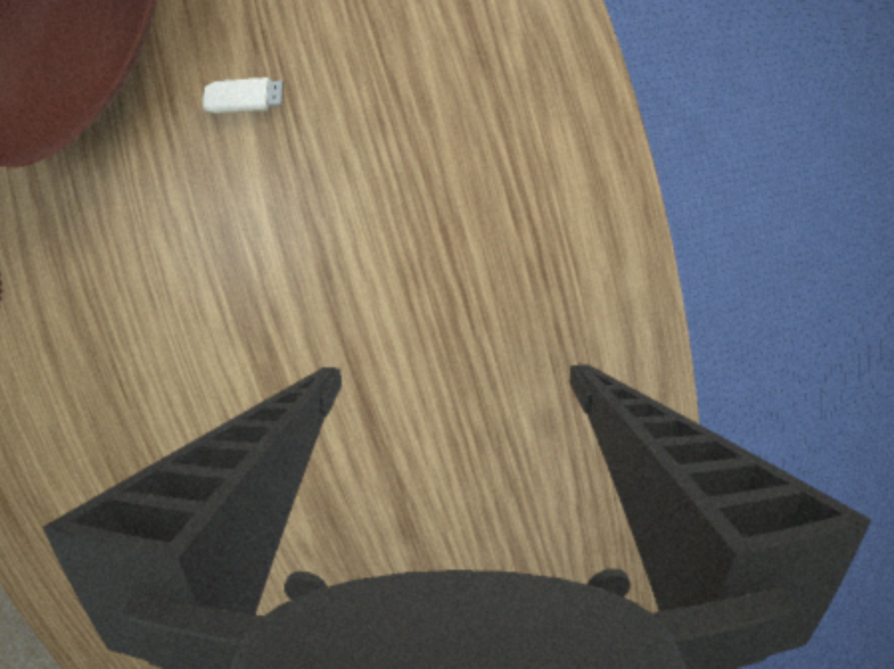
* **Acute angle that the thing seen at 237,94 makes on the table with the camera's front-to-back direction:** 88 deg
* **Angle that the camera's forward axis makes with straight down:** 14 deg
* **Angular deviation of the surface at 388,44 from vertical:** 90 deg
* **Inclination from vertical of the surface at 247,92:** 89 deg
